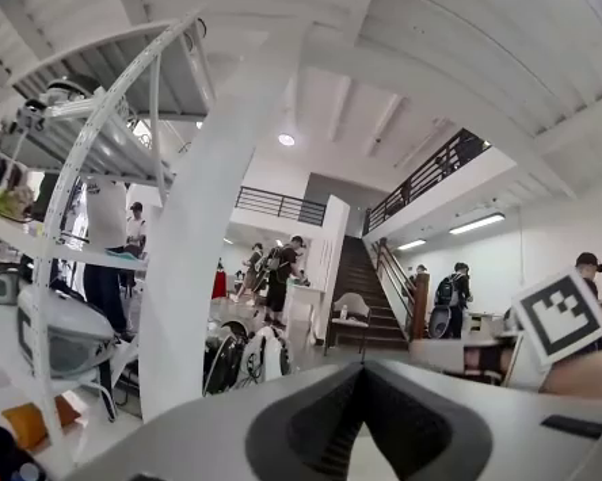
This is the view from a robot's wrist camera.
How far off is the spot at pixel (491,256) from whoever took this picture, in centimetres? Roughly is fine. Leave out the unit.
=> 242
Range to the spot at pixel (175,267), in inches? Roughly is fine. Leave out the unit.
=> 30
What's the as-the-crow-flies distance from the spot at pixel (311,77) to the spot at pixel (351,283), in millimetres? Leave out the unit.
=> 4648
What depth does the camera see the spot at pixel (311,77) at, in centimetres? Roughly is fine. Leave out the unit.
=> 416
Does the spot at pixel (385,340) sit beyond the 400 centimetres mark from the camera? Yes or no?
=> no
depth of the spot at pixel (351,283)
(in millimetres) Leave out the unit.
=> 3691
